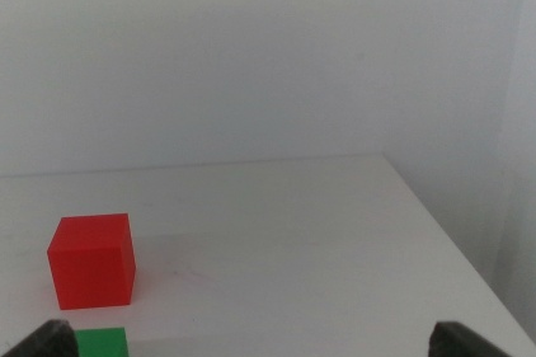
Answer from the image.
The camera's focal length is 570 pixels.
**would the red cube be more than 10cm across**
no

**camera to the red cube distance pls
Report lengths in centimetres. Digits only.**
40.7

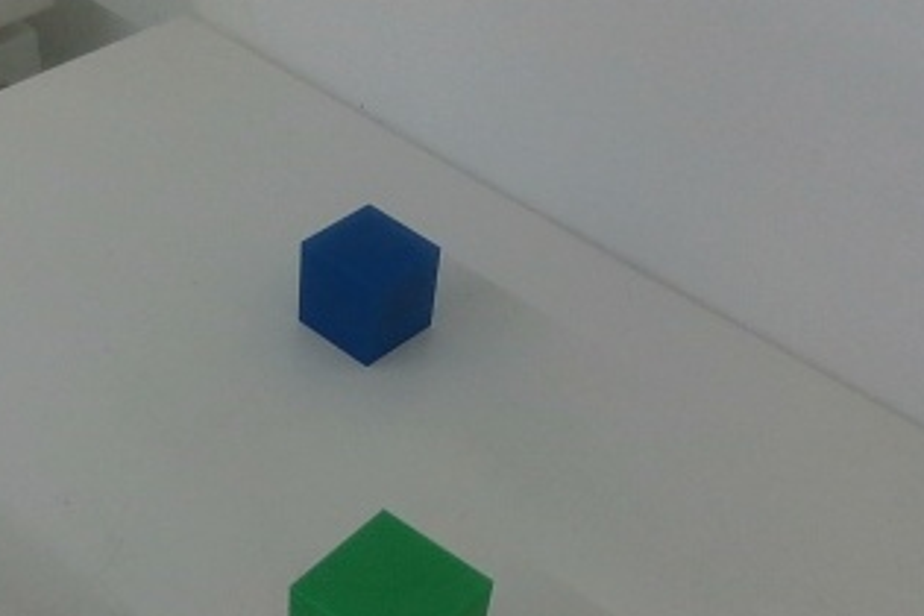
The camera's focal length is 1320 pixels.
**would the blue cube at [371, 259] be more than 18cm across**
no

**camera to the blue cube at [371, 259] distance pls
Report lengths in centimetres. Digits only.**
64.3

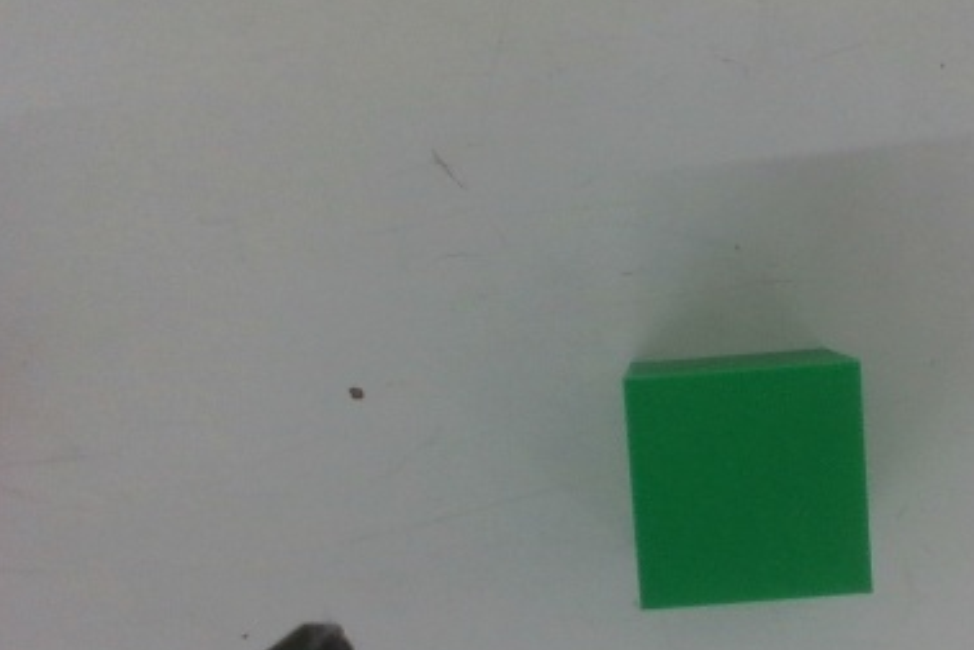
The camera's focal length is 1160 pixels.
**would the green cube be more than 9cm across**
no

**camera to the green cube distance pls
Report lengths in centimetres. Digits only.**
24.1

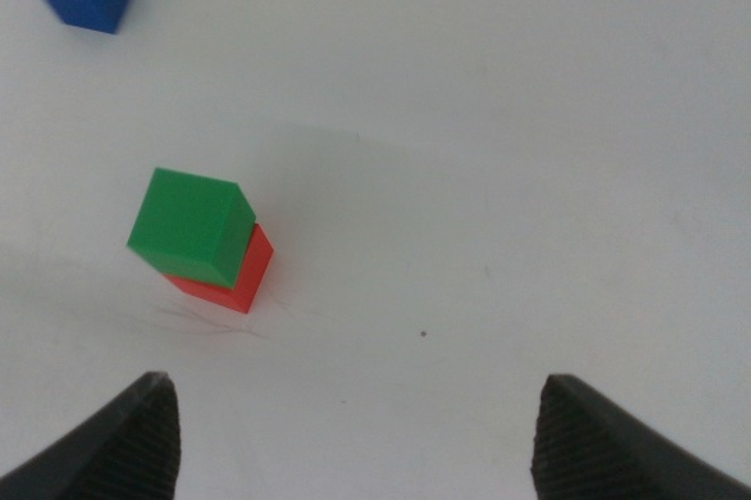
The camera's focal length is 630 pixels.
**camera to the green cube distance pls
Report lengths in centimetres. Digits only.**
35.0

